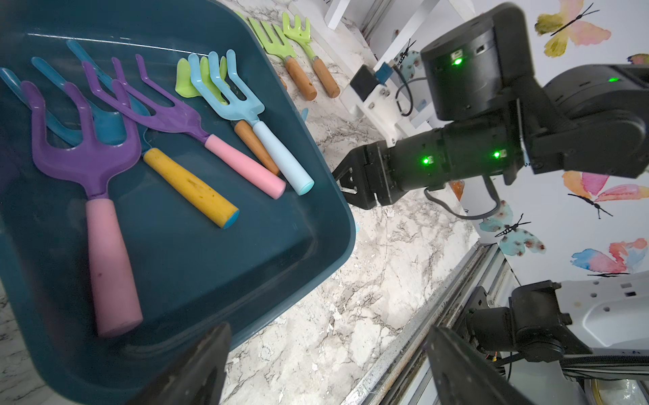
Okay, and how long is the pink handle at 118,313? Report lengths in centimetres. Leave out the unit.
10.3

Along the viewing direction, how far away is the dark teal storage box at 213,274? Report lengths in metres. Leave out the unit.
0.227

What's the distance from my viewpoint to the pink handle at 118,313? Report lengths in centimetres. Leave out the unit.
16.5

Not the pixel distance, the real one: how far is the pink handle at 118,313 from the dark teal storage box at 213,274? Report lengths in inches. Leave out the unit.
2.9

